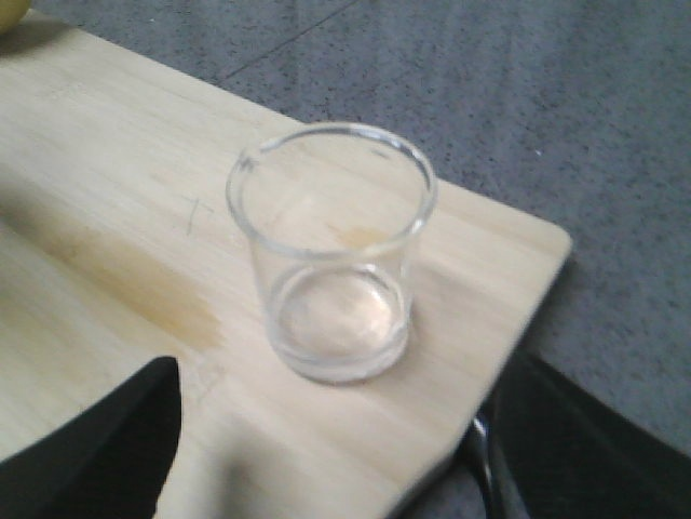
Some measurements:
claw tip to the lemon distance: 28.7 centimetres
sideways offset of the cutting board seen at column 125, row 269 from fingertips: left 7.7 centimetres
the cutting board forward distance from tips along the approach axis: 7.1 centimetres
